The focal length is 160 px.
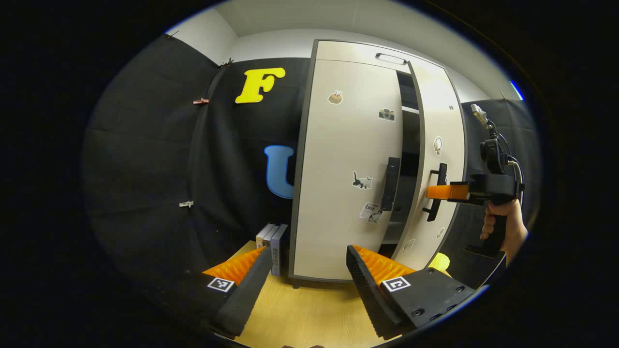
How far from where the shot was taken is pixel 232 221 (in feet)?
2.789

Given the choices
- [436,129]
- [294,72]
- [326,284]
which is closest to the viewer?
[436,129]

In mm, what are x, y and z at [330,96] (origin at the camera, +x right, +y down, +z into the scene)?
(57, -241, 359)

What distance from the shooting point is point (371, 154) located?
0.361 metres

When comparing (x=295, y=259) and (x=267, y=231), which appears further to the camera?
(x=267, y=231)

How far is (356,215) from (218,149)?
0.800 m

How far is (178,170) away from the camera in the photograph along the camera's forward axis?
61.0 centimetres

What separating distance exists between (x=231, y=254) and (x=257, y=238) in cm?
61.5

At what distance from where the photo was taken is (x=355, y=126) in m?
0.359

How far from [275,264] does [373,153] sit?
62.0 cm

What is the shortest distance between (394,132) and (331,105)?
0.599 ft

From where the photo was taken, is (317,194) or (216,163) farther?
(216,163)

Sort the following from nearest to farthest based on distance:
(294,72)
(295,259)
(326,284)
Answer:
1. (295,259)
2. (326,284)
3. (294,72)

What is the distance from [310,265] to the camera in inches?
16.91

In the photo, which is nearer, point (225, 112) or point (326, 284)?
point (326, 284)

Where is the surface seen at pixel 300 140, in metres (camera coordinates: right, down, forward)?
(-0.022, -0.102, 0.378)

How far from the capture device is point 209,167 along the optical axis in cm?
77.8

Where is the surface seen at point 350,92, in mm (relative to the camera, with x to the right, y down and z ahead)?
(114, -259, 350)

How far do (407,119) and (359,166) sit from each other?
0.978ft

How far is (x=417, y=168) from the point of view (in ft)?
1.950

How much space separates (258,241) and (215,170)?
54.4 cm

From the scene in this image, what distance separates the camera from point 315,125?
0.372m

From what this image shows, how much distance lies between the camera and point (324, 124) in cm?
36.9
